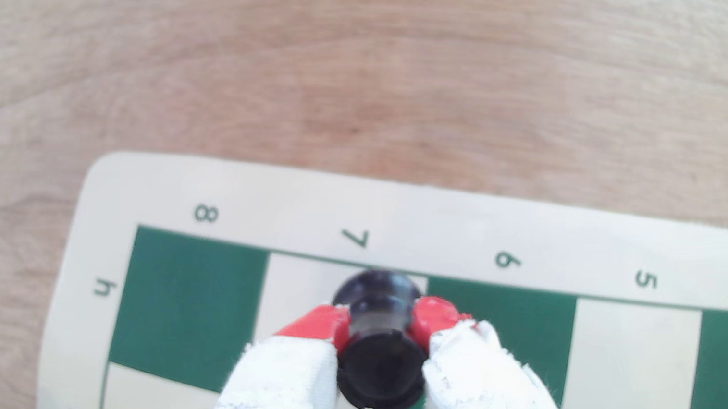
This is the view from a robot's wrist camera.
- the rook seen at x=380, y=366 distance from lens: 10.2 centimeters
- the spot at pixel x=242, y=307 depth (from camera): 13.8 centimeters
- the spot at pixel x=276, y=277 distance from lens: 14.0 centimeters
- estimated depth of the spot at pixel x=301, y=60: 15.8 centimeters
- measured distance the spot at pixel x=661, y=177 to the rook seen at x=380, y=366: 9.4 centimeters
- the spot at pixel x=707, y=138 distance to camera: 14.5 centimeters
